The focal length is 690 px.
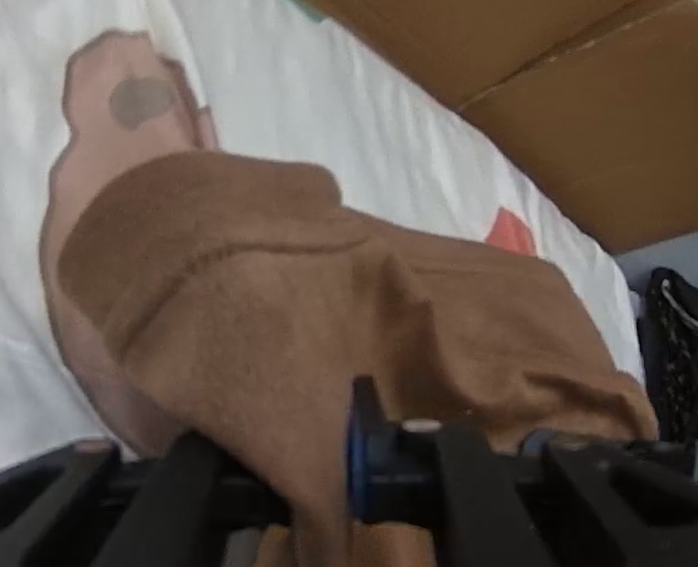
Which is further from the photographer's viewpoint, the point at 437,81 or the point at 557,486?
the point at 437,81

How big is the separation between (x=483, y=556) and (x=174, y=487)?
0.127 ft

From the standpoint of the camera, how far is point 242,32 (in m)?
0.306

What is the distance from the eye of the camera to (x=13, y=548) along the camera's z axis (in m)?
0.063

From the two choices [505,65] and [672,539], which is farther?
[505,65]

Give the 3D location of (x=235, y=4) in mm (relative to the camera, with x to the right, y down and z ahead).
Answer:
(-55, -137, 308)

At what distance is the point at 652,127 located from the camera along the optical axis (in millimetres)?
445

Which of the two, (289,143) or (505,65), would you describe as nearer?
(289,143)

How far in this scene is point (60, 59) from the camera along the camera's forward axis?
22.1 cm

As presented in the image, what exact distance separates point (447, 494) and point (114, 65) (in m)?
0.218

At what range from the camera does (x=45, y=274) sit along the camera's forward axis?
0.628ft

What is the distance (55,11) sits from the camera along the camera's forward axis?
0.224 metres

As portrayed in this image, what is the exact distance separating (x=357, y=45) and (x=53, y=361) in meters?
0.271

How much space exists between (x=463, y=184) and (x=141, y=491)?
35.7 cm

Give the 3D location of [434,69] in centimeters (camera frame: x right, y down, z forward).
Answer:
(6.0, -14.7, 44.6)

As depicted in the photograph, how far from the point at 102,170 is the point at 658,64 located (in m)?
0.363

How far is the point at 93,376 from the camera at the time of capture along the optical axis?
0.193m

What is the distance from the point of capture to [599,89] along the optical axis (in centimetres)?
43.1

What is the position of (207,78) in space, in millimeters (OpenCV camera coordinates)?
(-61, -88, 277)

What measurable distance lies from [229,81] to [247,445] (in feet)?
0.745

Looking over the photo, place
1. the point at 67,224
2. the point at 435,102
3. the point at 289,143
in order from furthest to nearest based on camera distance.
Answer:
1. the point at 435,102
2. the point at 289,143
3. the point at 67,224

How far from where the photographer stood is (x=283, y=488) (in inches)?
3.68

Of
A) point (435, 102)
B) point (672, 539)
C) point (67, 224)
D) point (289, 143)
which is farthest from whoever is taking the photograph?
point (435, 102)
